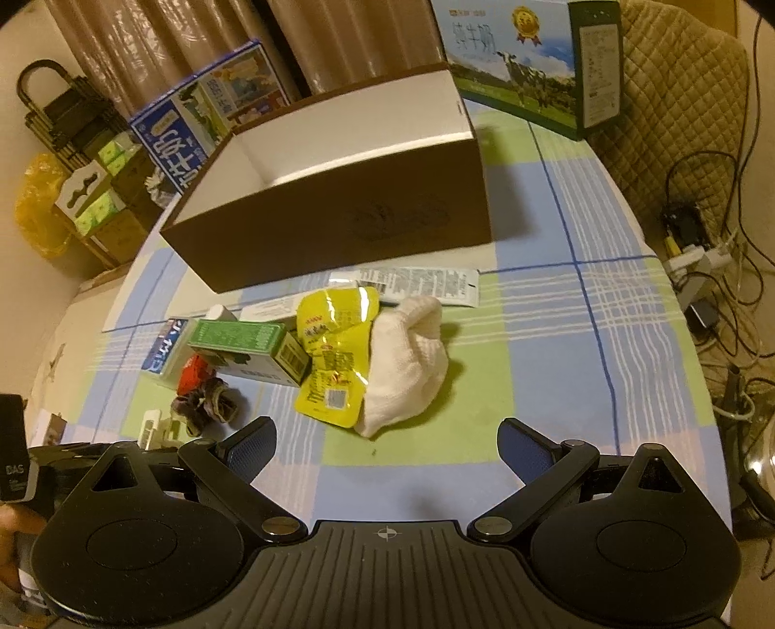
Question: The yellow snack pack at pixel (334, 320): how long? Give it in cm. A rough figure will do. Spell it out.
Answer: Eleven centimetres

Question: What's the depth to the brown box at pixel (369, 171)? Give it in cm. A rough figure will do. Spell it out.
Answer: Twenty-eight centimetres

